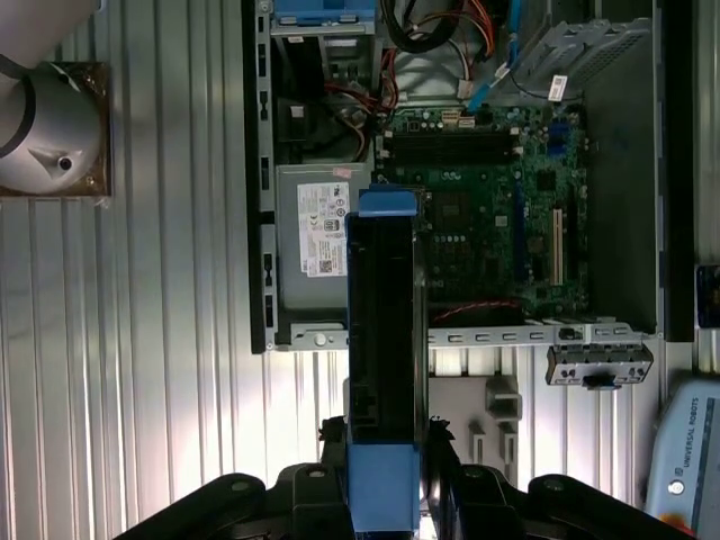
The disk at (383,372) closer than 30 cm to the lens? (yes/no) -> Yes.
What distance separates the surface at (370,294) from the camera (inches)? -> 5.3
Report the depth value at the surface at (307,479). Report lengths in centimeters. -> 10.8
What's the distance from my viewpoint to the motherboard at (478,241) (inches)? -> 20.0
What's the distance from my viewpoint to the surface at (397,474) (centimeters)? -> 12.9
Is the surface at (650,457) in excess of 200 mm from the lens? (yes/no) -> Yes.
